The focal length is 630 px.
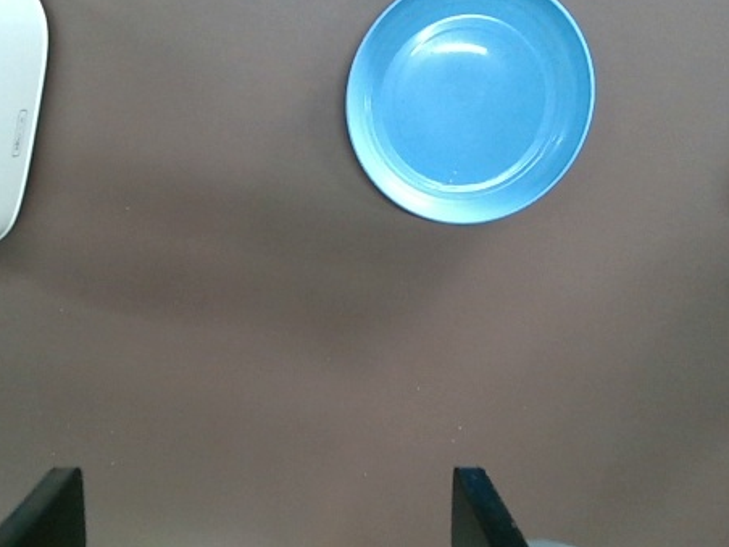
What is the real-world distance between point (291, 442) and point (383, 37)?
0.385m

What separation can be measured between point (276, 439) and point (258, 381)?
0.066 meters

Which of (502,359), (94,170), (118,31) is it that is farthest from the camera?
(502,359)

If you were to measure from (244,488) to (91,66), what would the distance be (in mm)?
423

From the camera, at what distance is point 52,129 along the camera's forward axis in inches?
19.62

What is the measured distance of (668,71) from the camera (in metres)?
0.535

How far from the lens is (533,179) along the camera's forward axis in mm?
536

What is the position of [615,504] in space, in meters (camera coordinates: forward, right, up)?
(0.675, 0.256, -0.236)

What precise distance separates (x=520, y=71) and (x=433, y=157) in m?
0.098

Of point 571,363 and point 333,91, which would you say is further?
point 571,363

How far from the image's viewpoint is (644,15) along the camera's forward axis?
0.518 m

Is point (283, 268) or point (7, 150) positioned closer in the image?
point (7, 150)

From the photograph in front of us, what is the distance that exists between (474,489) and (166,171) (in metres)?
0.447

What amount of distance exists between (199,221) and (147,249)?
5.3cm

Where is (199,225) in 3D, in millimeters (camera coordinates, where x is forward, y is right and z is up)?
(538, -145, 43)

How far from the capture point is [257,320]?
0.572 meters

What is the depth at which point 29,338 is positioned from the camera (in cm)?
55.7

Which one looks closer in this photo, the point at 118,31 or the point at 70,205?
the point at 118,31

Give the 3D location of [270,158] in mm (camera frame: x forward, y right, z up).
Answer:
(525, -81, 98)

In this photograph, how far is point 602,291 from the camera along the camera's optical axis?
0.595m

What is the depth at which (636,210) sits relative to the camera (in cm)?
57.3

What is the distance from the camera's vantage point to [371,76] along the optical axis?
1.635 ft

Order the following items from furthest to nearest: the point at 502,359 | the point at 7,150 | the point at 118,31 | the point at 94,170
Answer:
1. the point at 502,359
2. the point at 94,170
3. the point at 118,31
4. the point at 7,150
